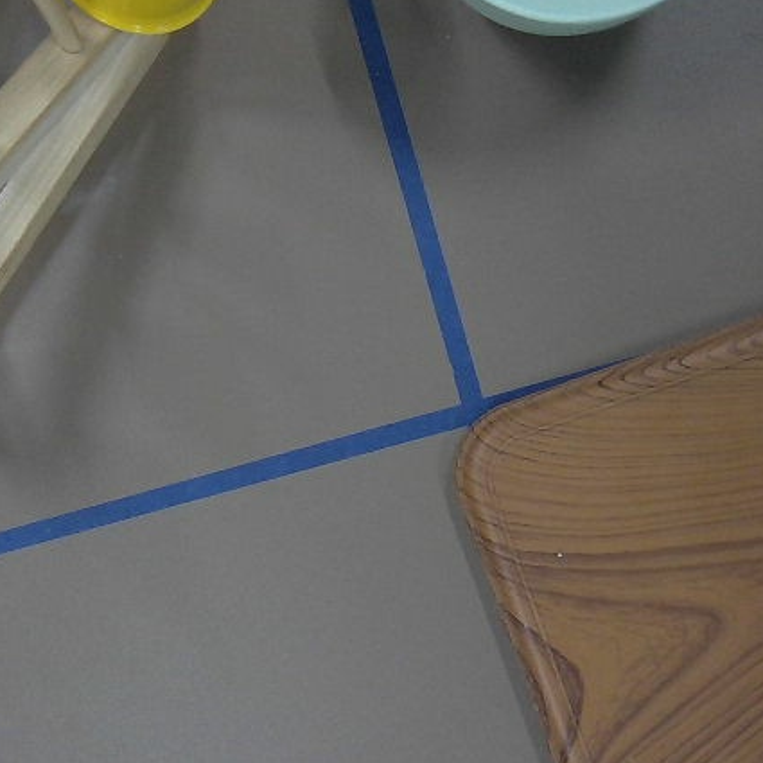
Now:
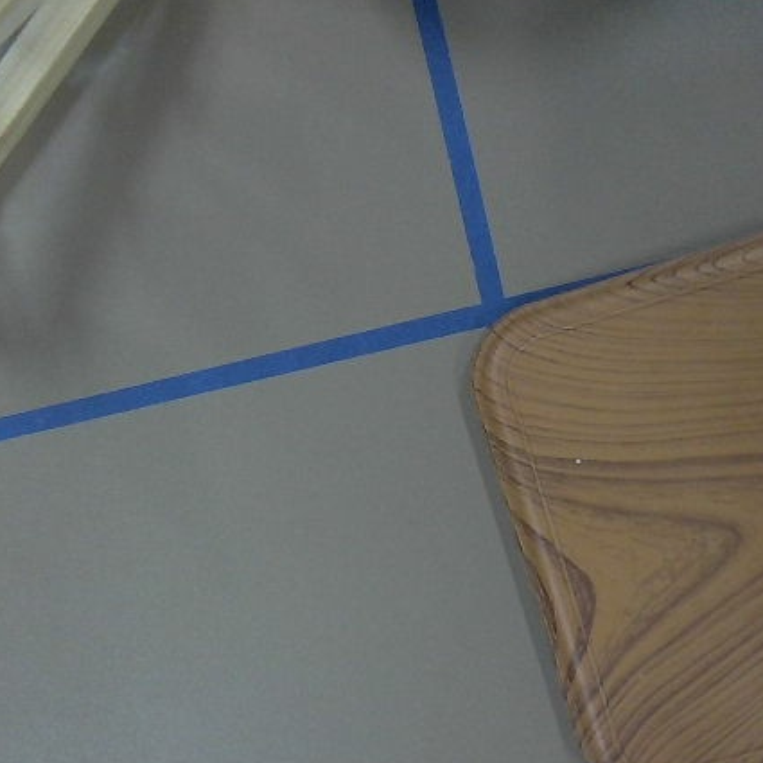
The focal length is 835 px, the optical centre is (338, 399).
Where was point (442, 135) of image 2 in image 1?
[416, 247]
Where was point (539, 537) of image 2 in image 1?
[527, 629]
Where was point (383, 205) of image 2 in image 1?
[363, 315]
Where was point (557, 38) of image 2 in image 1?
[521, 151]
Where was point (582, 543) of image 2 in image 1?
[567, 632]
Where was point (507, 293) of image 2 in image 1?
[485, 393]
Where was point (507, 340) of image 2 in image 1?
[486, 441]
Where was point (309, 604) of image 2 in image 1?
[309, 697]
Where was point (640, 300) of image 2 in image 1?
[611, 399]
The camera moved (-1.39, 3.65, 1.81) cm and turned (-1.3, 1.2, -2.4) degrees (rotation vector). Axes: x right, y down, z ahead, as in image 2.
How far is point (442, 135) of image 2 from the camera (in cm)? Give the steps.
Match in image 1: (416, 247)
Lens distortion: small
Without the rotation = (416, 247) rotated by (1.3, -1.2, 2.4) degrees = (405, 231)
Shift in y = 231 - 135 = 96 px
Pixels from centre = 231 - 399 = -168 px
Depth = (focal length · move down - pixels from centre · move ahead) / shift = (835 · 3.65 - (-168) · 1.81) / 96 = (3047.75 - (-304.08)) / 96 = 3351.83 / 96 = 34.9 cm
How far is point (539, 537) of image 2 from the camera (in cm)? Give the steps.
Match in image 1: (527, 629)
Lens distortion: small
Without the rotation = (527, 629) rotated by (1.3, -1.2, 2.4) degrees = (498, 615)
Shift in y = 615 - 537 = 78 px
Pixels from centre = 615 - 399 = 216 px
Depth = (focal length · move down - pixels from centre · move ahead) / shift = (835 · 3.65 - 216 · 1.81) / 78 = (3047.75 - 390.96) / 78 = 2656.79 / 78 = 34.1 cm
